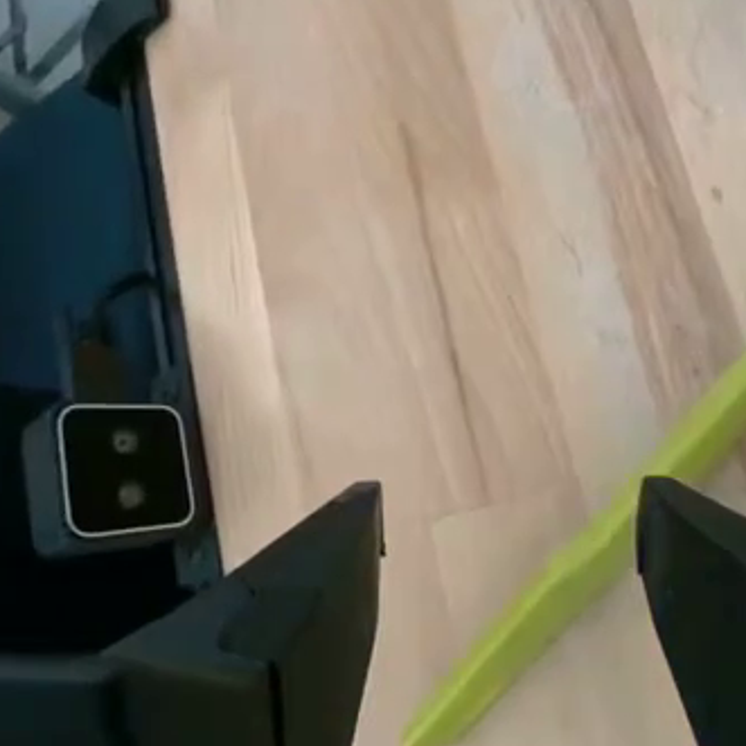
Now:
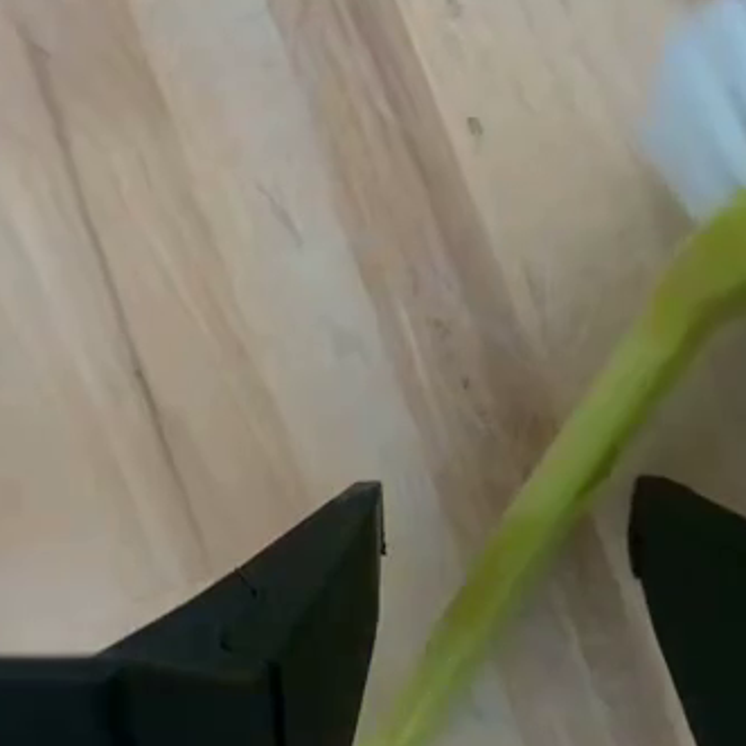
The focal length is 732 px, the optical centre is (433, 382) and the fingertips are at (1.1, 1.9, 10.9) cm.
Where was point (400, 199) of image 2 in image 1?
[657, 242]
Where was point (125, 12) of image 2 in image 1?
[475, 118]
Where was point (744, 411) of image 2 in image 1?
out of view
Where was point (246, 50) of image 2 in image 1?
[557, 142]
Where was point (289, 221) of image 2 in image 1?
[575, 257]
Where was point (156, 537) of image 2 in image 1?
[450, 472]
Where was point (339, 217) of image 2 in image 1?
[612, 254]
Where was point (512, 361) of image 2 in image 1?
[732, 355]
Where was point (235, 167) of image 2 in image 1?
[541, 220]
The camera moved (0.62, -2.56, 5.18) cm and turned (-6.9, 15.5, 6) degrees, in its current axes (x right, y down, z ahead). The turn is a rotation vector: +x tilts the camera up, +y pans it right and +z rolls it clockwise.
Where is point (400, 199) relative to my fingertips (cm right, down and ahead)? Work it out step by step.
Same point in image 1: (657, 242)
Lens distortion: small
Corrected for the turn = (657, 242) rotated by (6.9, -15.5, -6) degrees = (436, 143)
Shift in y = 143 − 199 = -56 px
Pixels from centre = 143 − 382 = -239 px
Depth = (focal length × move down − pixels from centre × move ahead) ÷ shift = (732 × (-2.56) − (-239) × 5.18) ÷ (-56) = (-1873.92 − (-1238.02)) ÷ (-56) = -635.9 ÷ (-56) = 11.4 cm
Right of the camera = (x − centre x) × depth ÷ focal length = (400 − 433) × 11.4 ÷ 732 = -0.5 cm
Down from the camera = (y − centre y) × depth ÷ focal length = (199 − 382) × 11.4 ÷ 732 = -2.9 cm
From the fingertips = (right, down, depth) − fingertips = (-0.5, -2.9, 11.4) − (1.1, 1.9, 10.9) = (-1.6, -4.8, 0.5) cm
Would closing now pinch that exact spot? no
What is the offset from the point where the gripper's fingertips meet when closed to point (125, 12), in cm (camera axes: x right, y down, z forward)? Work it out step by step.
Same point in image 1: (475, 118)
Lens distortion: small
Corrected for the turn = (475, 118) rotated by (6.9, -15.5, -6) degrees = (236, 12)
Shift in x = 236 − 125 = 111 px
Pixels from centre = 236 − 433 = -197 px
Depth = (focal length × move right − pixels from centre × move ahead) ÷ shift = (732 × 0.62 − (-197) × 5.18) ÷ 111 = (453.84 − (-1020.46)) ÷ 111 = 1474.3 ÷ 111 = 13.3 cm
Right of the camera = (x − centre x) × depth ÷ focal length = (125 − 433) × 13.3 ÷ 732 = -5.6 cm
Down from the camera = (y − centre y) × depth ÷ focal length = (12 − 382) × 13.3 ÷ 732 = -6.7 cm
From the fingertips = (right, down, depth) − fingertips = (-5.6, -6.7, 13.3) − (1.1, 1.9, 10.9) = (-6.7, -8.6, 2.4) cm
Would closing now pinch that exact spot? no
